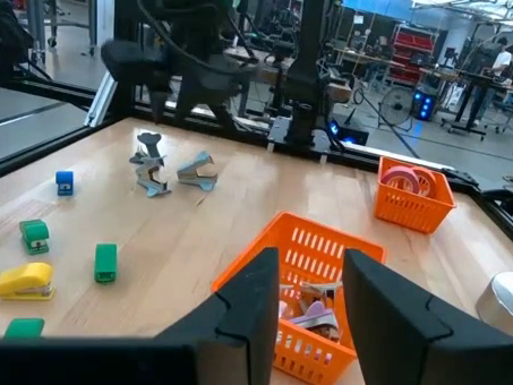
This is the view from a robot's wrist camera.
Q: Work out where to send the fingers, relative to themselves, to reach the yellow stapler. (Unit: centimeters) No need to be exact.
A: 20 centimetres left, 10 centimetres down, 14 centimetres forward
